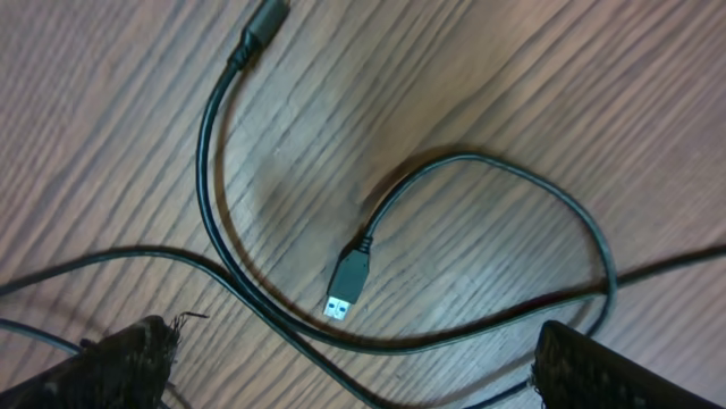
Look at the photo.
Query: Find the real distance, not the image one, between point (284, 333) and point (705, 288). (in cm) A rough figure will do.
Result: ~23 cm
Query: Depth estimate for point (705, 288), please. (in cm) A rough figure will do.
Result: ~20 cm
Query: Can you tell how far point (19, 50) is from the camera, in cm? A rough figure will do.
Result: ~16 cm
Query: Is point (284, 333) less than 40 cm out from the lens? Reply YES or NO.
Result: YES
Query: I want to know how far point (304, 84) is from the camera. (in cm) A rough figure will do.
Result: ~17 cm
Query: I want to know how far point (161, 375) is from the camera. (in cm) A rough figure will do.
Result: ~9 cm
